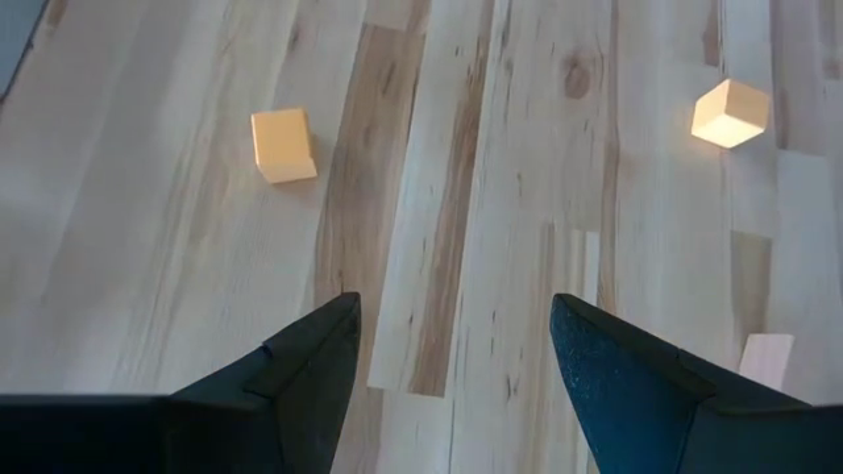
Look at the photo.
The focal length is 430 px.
Query: If the small orange block seen at (279, 127) and the pale wooden block seen at (761, 369) swapped places, on which side of the small orange block seen at (279, 127) would the pale wooden block seen at (761, 369) then be in the image, left or right?
1. right 2. left
Result: 2. left
Query: To move the small orange block seen at (279, 127) onto the spot of the pale natural wood block seen at (733, 109) by the shortest path, which way does it go in the image, right or left?
1. left 2. right
Result: 2. right
Query: To push the pale wooden block seen at (761, 369) off the farther of the photo's left and right edges, which side of it do I poke, right or left?
1. right 2. left
Result: 1. right
Query: Turning the photo 90 degrees so its right edge becomes the bottom, would the pale natural wood block seen at (733, 109) be below or above the gripper?
1. above 2. below
Result: 2. below
